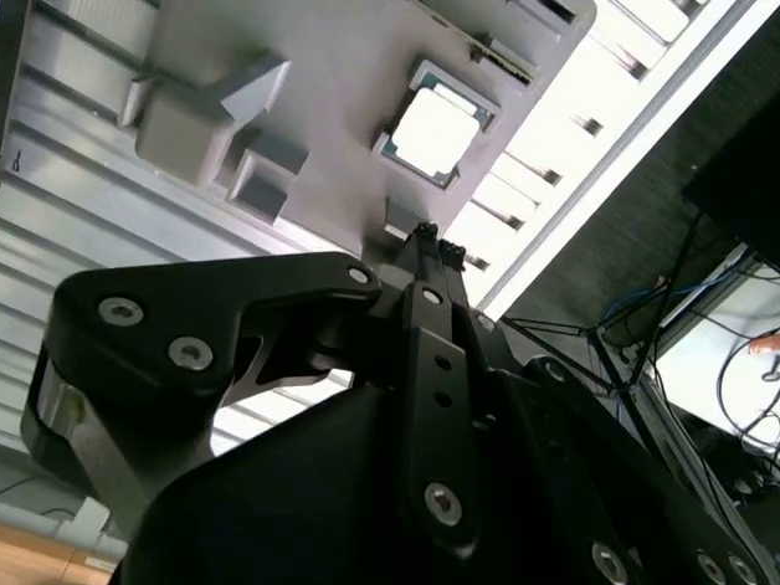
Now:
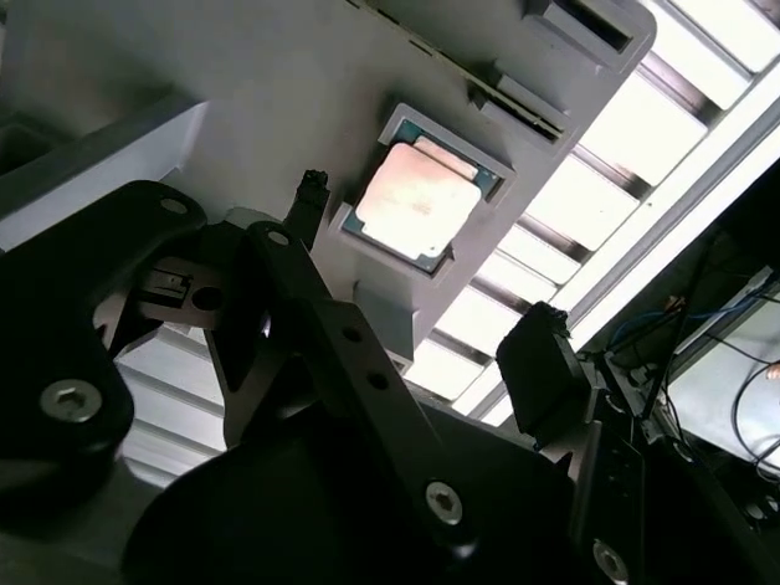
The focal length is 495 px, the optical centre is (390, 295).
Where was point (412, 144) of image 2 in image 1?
[432, 89]
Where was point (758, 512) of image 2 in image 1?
[745, 487]
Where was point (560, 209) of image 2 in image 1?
[539, 145]
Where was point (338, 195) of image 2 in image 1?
[379, 127]
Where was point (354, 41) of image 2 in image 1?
[393, 18]
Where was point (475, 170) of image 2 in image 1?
[474, 108]
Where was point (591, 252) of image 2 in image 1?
[560, 177]
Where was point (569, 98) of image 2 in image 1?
[538, 56]
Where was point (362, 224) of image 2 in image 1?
[395, 148]
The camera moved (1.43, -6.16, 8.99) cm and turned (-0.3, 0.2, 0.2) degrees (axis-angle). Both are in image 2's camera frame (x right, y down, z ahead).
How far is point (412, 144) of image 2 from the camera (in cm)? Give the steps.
In image 1: (432, 89)
Lens distortion: small
Without the rotation = (432, 89) rotated by (0.3, -0.2, -0.2) degrees = (430, 86)
Shift in y = 86 - 144 = -58 px
Pixels from centre = 86 - 295 = -209 px
Depth = (focal length * move down - pixels from centre * move ahead) / shift = (495 * (-6.16) - (-209) * 8.99) / (-58) = (-3049.2 - (-1878.91)) / (-58) = -1170.29 / (-58) = 20.2 cm
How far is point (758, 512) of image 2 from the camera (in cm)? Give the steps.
In image 1: (745, 487)
Lens distortion: small
Without the rotation = (745, 487) rotated by (0.3, -0.2, -0.2) degrees = (742, 482)
Shift in y = 482 - 512 = -30 px
Pixels from centre = 482 - 295 = 187 px
Depth = (focal length * move down - pixels from centre * move ahead) / shift = (495 * (-6.16) - 187 * 8.99) / (-30) = (-3049.2 - 1681.13) / (-30) = -4730.33 / (-30) = 157.7 cm
